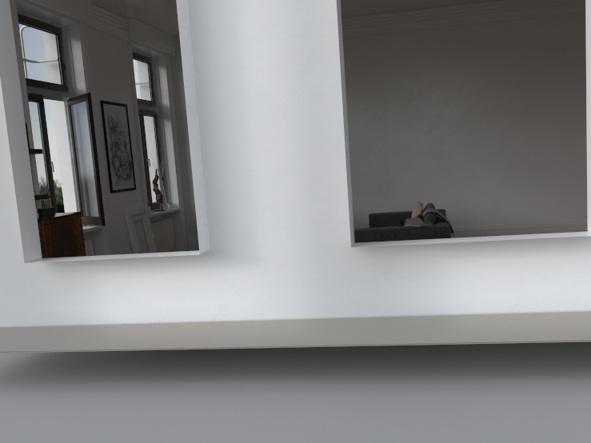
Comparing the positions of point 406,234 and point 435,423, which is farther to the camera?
point 406,234

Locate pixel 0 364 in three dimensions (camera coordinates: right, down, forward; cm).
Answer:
(-330, 159, 779)

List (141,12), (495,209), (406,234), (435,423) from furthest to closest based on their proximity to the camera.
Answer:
1. (495,209)
2. (141,12)
3. (406,234)
4. (435,423)

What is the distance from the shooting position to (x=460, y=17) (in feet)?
40.1

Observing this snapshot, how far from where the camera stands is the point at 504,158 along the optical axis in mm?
12344

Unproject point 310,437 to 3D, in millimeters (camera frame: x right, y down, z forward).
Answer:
(111, 1576, 5076)

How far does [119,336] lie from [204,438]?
169 cm

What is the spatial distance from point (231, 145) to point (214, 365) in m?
2.37

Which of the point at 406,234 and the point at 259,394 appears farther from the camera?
the point at 406,234

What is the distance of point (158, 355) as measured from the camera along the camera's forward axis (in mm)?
7701

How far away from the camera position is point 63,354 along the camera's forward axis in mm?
8026

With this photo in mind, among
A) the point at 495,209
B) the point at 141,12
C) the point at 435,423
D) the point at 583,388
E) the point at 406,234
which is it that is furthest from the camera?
the point at 495,209

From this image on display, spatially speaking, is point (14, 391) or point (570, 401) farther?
point (14, 391)

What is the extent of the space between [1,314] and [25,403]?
36.1 inches

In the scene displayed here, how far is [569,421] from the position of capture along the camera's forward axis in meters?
5.07

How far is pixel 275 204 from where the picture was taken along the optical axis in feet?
20.0

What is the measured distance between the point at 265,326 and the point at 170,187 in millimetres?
7455

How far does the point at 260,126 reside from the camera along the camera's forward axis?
19.9 feet

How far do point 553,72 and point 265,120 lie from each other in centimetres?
773

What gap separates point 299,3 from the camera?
5906 mm

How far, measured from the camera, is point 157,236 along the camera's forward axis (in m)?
12.3

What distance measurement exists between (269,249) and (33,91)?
4.62m

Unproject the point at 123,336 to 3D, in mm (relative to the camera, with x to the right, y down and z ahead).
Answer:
(-1591, 1060, 6478)
